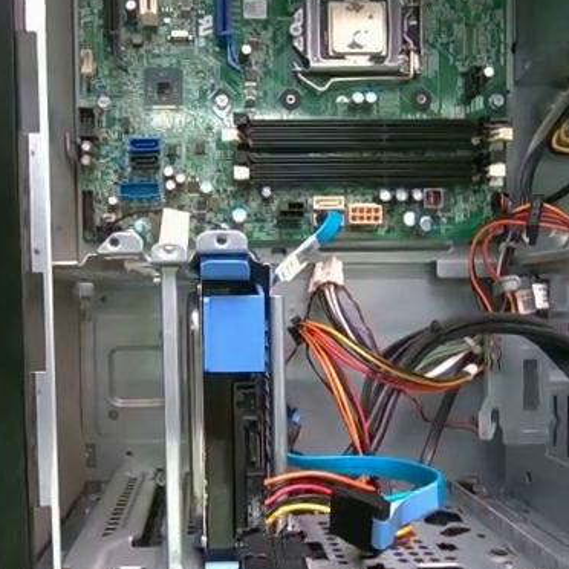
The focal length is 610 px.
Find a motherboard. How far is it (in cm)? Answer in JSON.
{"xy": [265, 94], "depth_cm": 34.8}
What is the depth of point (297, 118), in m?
0.34
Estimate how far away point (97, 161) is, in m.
0.35
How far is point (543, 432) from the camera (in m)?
0.32
